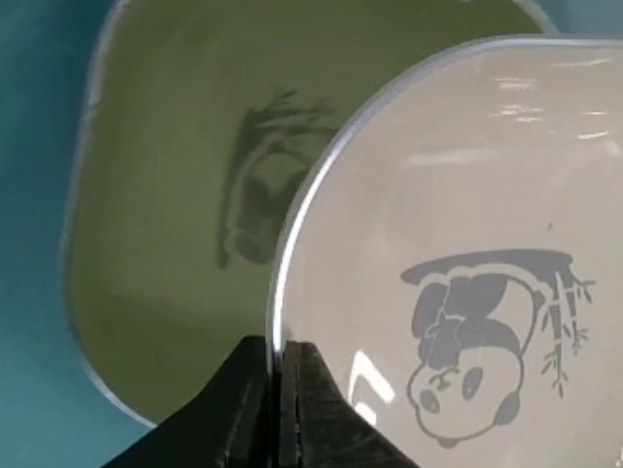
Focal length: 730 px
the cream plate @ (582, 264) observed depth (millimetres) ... 182
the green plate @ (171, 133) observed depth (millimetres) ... 227
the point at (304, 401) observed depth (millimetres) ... 105
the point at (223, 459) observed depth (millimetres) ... 84
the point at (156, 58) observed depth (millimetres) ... 219
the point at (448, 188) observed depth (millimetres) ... 170
